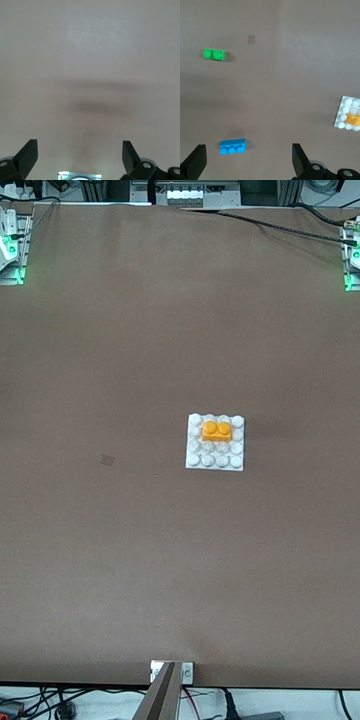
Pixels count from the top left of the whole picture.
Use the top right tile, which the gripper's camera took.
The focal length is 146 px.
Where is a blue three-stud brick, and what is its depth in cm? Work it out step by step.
Position in the image: (232, 146)
Endpoints: (219, 148), (246, 145)
Size in the image = sqrt((246 - 219)^2 + (148 - 145)^2) = 27 px
Physical size: about 9.7 cm
Depth = focal length * physical size / size in the image = 146 * 9.7 / 27 = 52.5 cm
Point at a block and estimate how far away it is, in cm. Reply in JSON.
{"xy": [357, 120], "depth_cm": 53.1}
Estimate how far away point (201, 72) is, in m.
0.527
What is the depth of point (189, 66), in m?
0.522
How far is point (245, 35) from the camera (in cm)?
50.3
